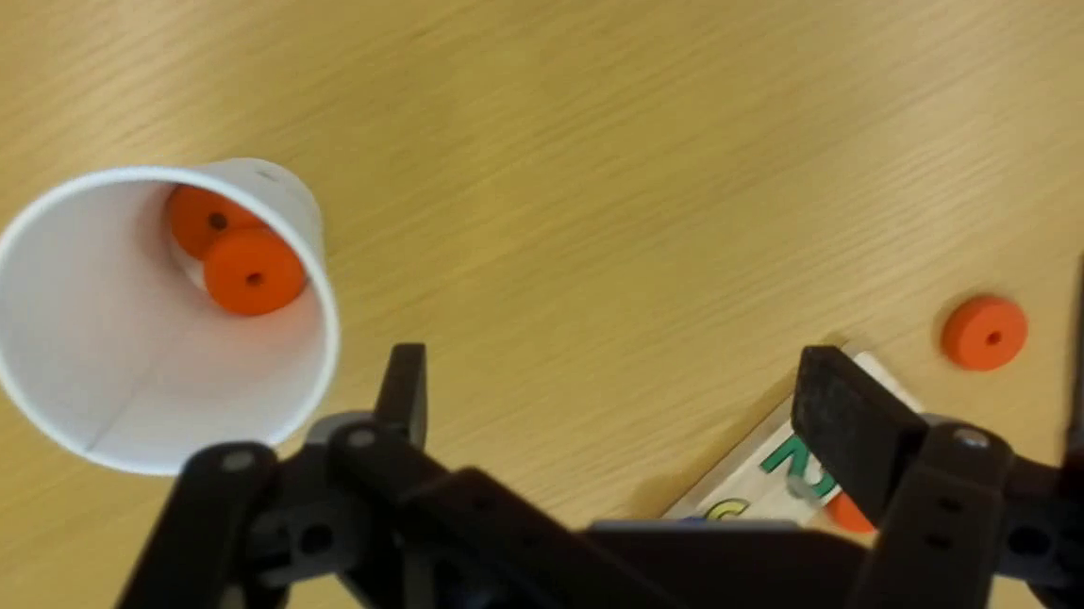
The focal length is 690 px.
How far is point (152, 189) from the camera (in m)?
0.247
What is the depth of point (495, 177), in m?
0.288
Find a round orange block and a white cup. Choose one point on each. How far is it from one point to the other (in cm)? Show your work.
Round orange block: at (256, 277), depth ≈ 28.2 cm
White cup: at (146, 376), depth ≈ 22.0 cm
Gap across the image ≈ 3.4 cm
Depth gap = 28.2 − 22.0 = 6.2 cm
Total distance = √(gap across the image² + depth gap²) = √(3.4² + 6.2²) = 7.1 cm
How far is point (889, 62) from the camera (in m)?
0.289
